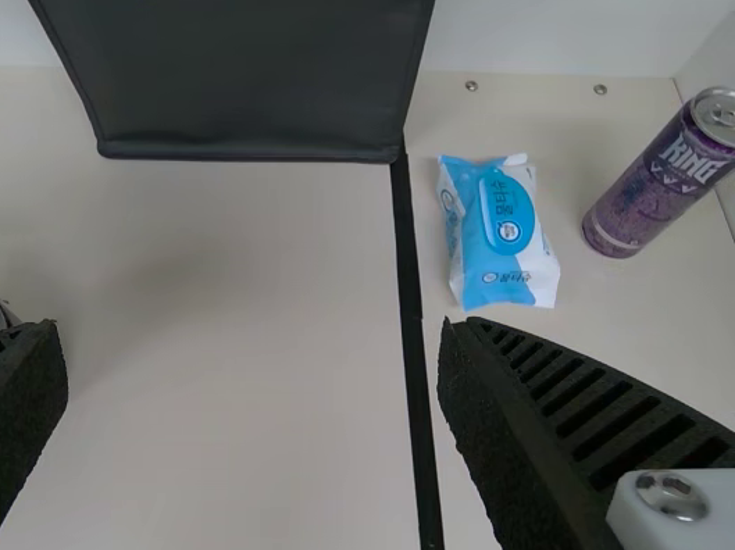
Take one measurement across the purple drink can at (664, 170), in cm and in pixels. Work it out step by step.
Real size ≈ 5.2 cm
Edge pixels: (644, 151), (696, 199)
Apparent size = √((696 - 644)² + (199 - 151)²) = 71 px
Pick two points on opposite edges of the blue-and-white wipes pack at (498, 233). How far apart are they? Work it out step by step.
Real size ≈ 12.5 cm
Edge pixels: (489, 162), (508, 302)
Apparent size = √((508 - 489)² + (302 - 162)²) = 141 px
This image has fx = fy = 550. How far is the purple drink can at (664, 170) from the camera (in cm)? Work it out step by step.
Depth = focal length · real size / apparent size = 550 · 5.2 / 71 = 40.3 cm
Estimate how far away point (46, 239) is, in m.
0.497
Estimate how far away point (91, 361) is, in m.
0.449
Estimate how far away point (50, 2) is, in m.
0.382
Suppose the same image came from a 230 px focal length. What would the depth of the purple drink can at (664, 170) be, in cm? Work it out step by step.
Depth = focal length · real size / apparent size = 230 · 5.2 / 71 = 16.8 cm
